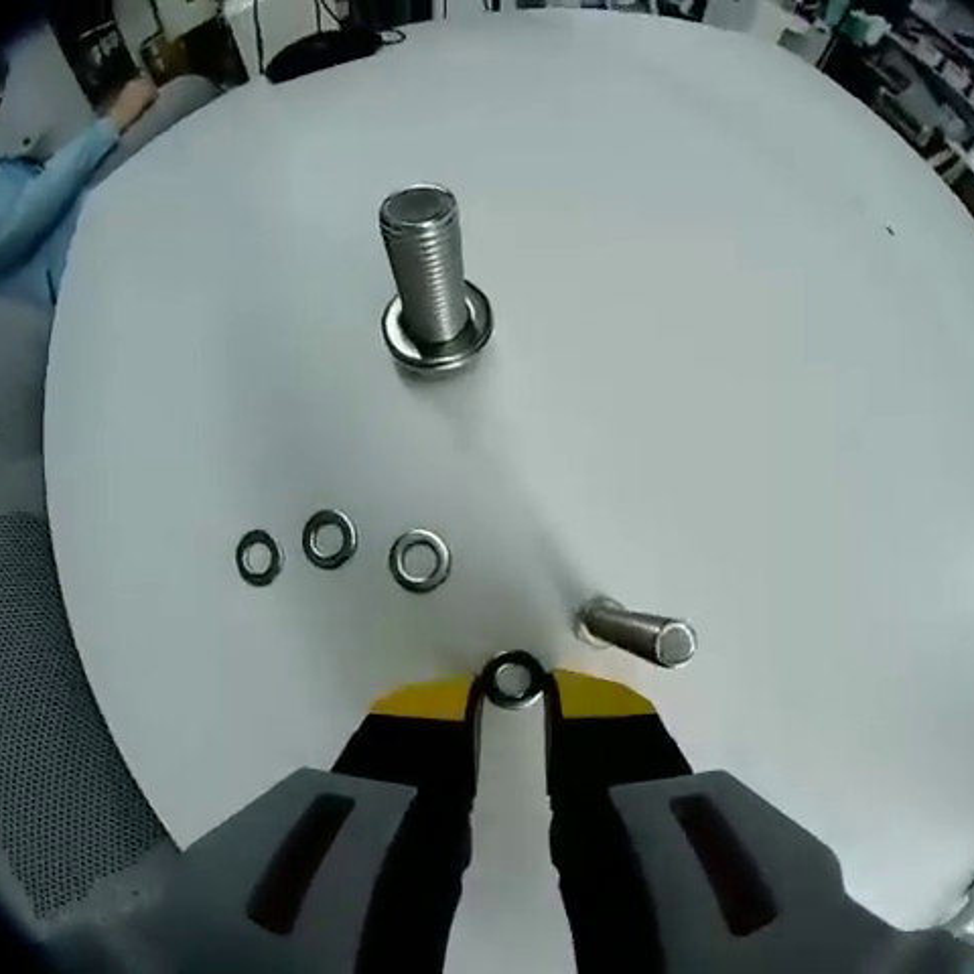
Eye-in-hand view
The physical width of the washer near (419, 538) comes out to 2 centimetres.
